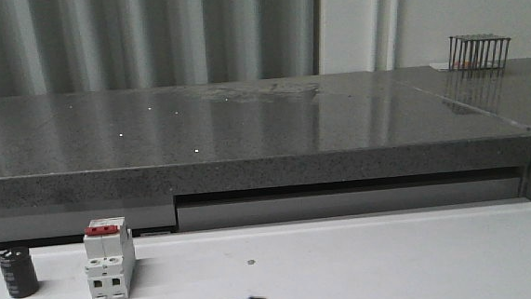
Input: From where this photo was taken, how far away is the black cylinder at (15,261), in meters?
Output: 0.465 meters
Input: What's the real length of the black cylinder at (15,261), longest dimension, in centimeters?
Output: 5.2 centimeters
